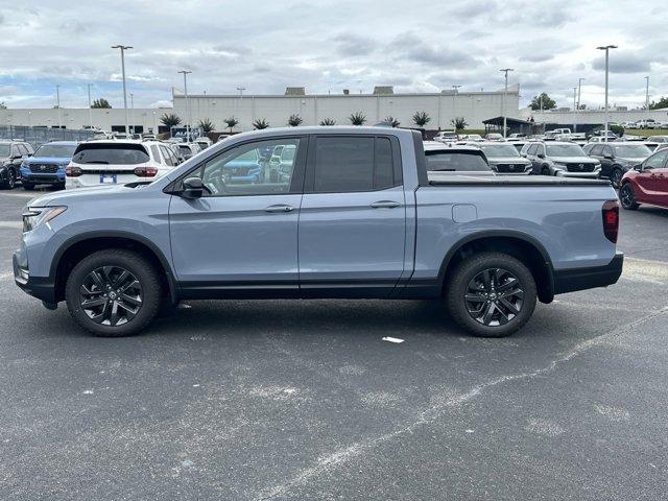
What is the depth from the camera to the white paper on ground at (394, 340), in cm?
600.4
